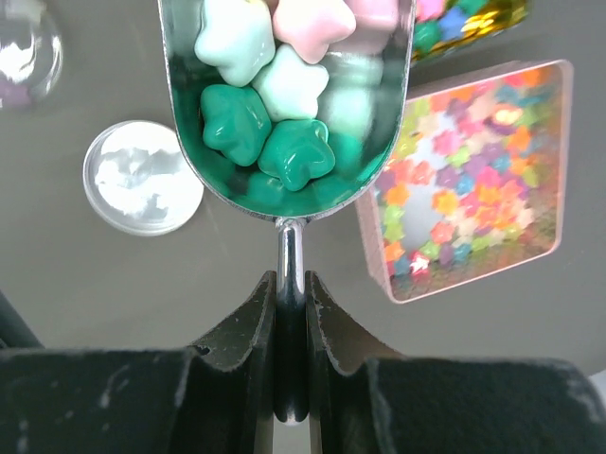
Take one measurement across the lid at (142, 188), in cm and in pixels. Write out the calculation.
Physical size ≈ 9.0 cm
Endpoints: (110, 127), (167, 233)
Size in pixels = √((167 - 110)² + (233 - 127)²) = 120 px
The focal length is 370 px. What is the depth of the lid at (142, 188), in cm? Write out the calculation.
Distance = focal length · physical size / size in pixels = 370 · 9.0 / 120 = 27.8 cm
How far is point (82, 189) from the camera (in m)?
0.286
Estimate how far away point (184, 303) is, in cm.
33.9
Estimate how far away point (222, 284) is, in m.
0.340
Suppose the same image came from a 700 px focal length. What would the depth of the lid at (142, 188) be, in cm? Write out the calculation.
Distance = focal length · physical size / size in pixels = 700 · 9.0 / 120 = 52.5 cm
